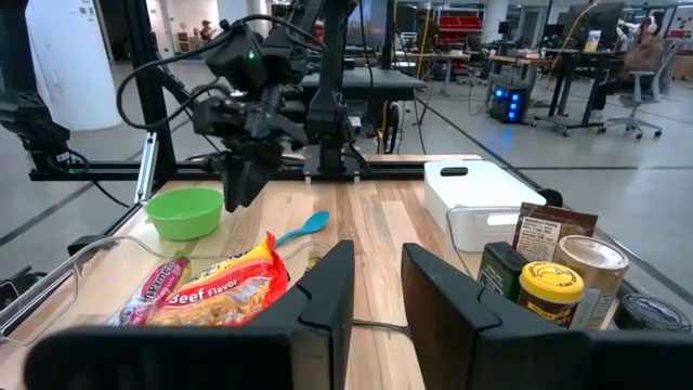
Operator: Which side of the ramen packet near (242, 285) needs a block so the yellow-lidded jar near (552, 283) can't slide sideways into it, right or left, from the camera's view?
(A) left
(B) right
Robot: (B)
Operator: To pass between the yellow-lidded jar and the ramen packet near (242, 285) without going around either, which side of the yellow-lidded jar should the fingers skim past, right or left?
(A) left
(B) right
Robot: (A)
